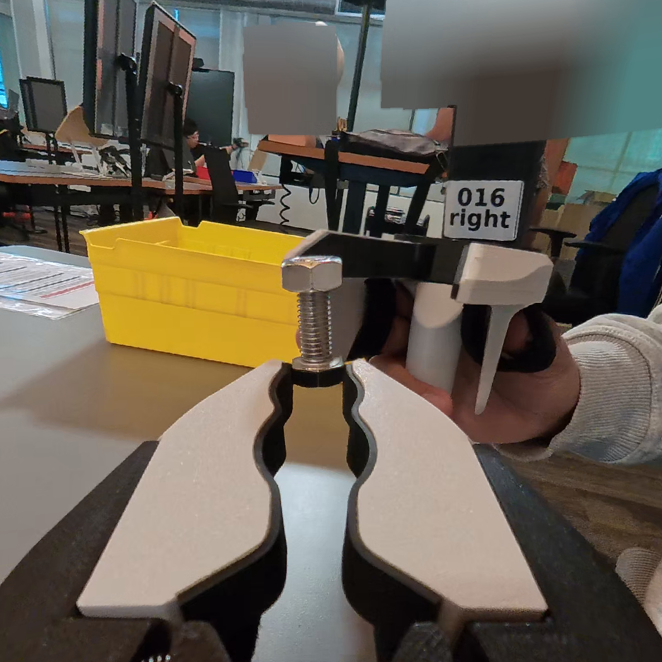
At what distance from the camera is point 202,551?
0.066 meters

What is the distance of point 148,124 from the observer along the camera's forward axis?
4.404ft

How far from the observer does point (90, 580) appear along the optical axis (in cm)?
6.1

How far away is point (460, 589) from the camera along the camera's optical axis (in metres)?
0.061

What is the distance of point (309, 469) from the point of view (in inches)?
11.23

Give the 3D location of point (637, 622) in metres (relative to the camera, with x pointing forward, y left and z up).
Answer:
(0.058, -0.042, -0.040)

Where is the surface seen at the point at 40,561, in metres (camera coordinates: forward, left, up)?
(0.064, 0.046, -0.036)

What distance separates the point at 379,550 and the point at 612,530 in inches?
65.82

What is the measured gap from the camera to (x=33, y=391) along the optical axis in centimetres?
33.1

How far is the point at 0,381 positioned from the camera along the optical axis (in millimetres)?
340

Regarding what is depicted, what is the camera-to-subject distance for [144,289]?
402 millimetres

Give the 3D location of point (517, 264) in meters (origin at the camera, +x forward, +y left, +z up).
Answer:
(0.141, -0.055, 0.018)

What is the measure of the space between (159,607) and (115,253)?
385 millimetres

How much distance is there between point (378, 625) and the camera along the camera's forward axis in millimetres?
69

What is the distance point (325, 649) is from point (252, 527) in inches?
5.46
